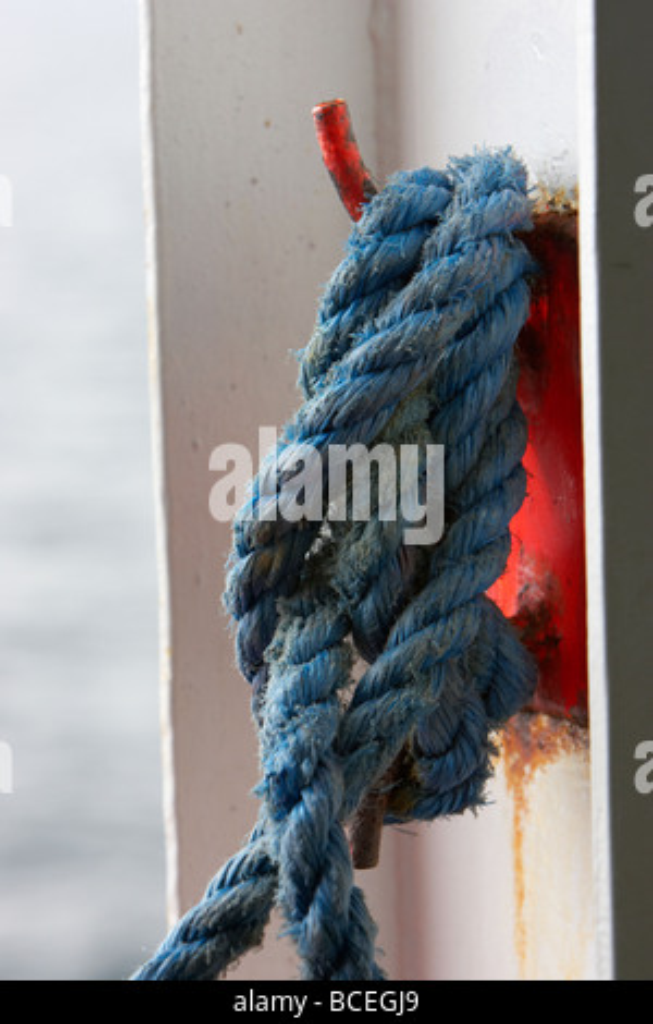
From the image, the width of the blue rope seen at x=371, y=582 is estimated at 152 mm.
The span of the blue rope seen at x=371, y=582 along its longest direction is 430 mm.
